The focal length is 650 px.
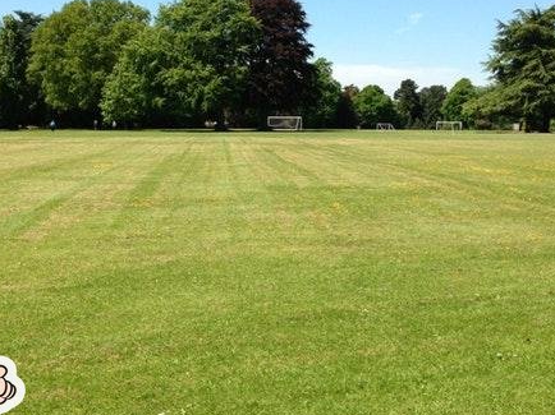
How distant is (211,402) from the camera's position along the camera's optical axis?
17.5 feet

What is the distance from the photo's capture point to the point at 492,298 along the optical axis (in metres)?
8.26

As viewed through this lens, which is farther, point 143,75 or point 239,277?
point 143,75

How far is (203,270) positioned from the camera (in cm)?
975

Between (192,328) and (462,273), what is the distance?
4328 mm

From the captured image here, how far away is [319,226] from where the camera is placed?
1328 centimetres

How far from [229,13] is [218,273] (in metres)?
71.9

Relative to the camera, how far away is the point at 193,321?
7.42 m

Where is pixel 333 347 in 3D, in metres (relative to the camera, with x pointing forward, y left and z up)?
(6.54, -0.56, -1.40)

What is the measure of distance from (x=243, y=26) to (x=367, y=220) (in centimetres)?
6612

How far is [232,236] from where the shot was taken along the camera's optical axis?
1225 cm

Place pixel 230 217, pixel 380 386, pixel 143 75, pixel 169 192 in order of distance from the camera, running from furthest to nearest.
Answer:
pixel 143 75 > pixel 169 192 > pixel 230 217 > pixel 380 386

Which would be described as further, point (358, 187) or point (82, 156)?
point (82, 156)

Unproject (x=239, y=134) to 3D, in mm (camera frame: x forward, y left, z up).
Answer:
(68873, 3996, 7814)

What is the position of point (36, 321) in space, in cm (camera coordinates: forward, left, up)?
(737, 267, -126)

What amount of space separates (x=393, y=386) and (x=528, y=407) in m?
1.09

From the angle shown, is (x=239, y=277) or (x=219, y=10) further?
(x=219, y=10)

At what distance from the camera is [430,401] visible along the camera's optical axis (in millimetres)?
5329

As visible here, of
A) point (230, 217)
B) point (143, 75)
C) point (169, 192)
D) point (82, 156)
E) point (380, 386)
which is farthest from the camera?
point (143, 75)

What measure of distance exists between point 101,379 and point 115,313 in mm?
1956

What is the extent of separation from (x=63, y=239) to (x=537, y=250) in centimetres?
833

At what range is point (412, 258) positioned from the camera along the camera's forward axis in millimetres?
10459

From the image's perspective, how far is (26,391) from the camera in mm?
5575
